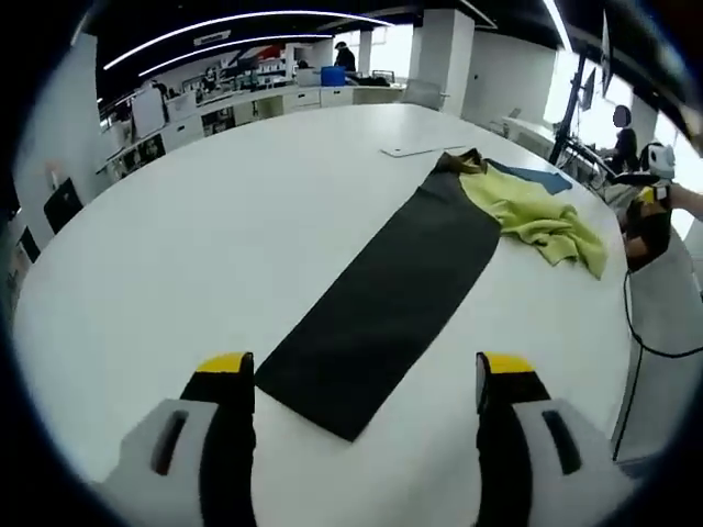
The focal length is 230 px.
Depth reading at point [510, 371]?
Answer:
About 0.3 feet
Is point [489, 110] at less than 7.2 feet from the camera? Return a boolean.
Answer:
False
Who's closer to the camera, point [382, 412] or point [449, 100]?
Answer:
Point [382, 412]
